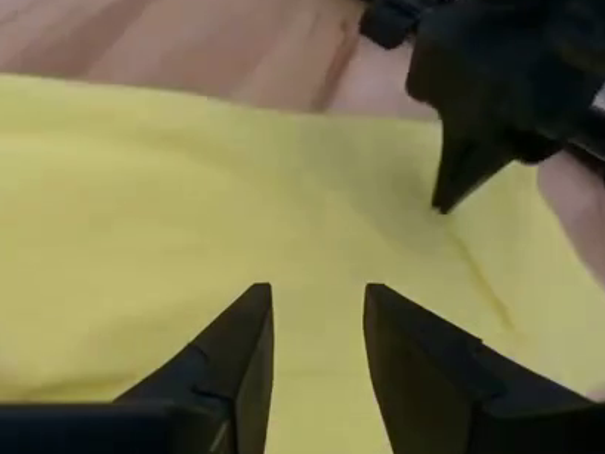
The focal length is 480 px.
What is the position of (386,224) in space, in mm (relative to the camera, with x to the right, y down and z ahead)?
(52, -2, 300)

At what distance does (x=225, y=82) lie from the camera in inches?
11.74

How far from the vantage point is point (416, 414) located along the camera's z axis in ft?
0.25

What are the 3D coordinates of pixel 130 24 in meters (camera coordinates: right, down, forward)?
(-0.104, -0.123, 0.284)

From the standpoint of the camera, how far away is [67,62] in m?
0.25

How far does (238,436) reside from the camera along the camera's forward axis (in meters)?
0.06

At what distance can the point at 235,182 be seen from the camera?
0.26 m

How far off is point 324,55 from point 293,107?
0.248 feet

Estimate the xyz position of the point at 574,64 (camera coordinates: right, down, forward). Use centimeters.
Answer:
(11.0, -6.6, 19.7)

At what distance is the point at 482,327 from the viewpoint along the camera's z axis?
11.50 inches

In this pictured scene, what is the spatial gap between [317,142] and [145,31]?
0.13 m

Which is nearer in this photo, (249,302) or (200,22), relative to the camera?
(249,302)

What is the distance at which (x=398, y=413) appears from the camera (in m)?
0.08

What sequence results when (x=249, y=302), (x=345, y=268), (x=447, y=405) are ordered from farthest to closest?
1. (x=345, y=268)
2. (x=249, y=302)
3. (x=447, y=405)

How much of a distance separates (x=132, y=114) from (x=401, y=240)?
0.566 ft

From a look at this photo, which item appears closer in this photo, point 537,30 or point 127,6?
point 537,30

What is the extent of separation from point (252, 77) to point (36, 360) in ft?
0.70

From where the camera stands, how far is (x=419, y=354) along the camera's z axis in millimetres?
74

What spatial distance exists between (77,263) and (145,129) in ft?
0.28

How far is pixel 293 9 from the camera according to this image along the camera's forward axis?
1.246 ft

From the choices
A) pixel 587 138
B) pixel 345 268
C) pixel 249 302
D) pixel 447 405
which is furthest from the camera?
pixel 587 138

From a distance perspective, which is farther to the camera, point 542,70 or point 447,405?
point 542,70

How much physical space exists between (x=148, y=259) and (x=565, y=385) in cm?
26.1
